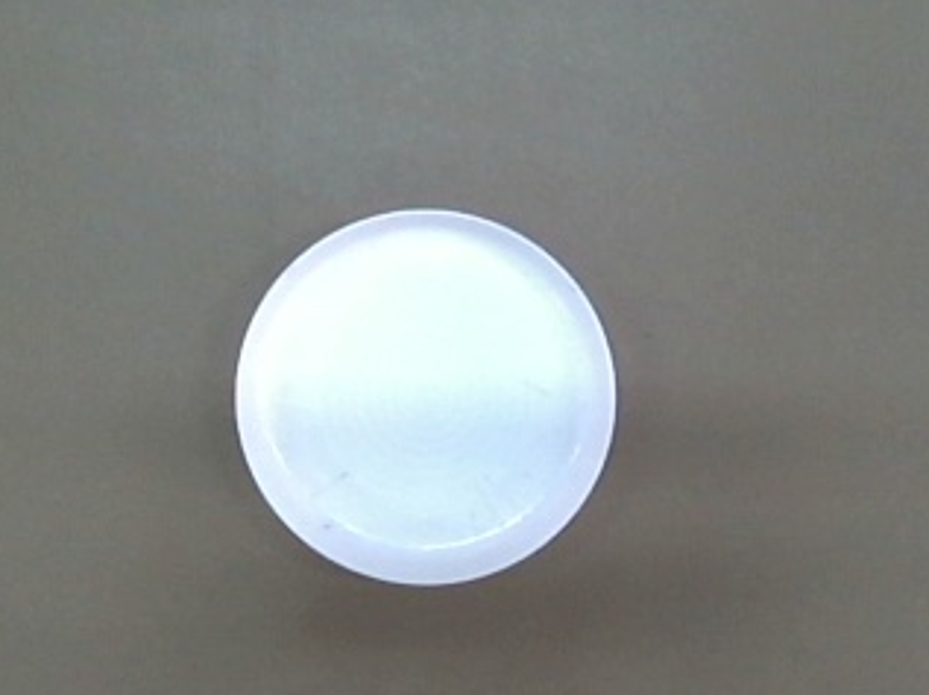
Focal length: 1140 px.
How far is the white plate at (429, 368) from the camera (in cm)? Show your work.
Actual size: about 18.4 cm
Edges: (235, 398), (613, 398)
Size in the image = 613 - 235 = 378 px
Distance = focal length * actual size / size in the image = 1140 * 18.4 / 378 = 55.5 cm
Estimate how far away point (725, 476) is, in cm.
57.6
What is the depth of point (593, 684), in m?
0.594
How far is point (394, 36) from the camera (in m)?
0.537
